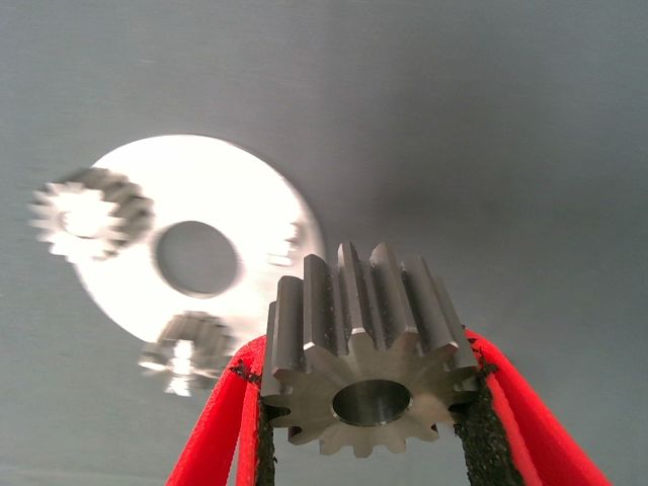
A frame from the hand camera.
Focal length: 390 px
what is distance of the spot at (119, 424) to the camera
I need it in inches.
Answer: 11.0 inches
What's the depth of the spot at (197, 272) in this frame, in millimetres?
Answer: 221 millimetres
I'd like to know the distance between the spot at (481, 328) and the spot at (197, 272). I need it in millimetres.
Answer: 177 millimetres
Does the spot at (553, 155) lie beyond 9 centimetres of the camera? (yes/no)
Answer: yes
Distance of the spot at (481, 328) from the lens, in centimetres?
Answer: 24.5 centimetres
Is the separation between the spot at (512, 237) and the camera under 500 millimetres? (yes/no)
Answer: yes
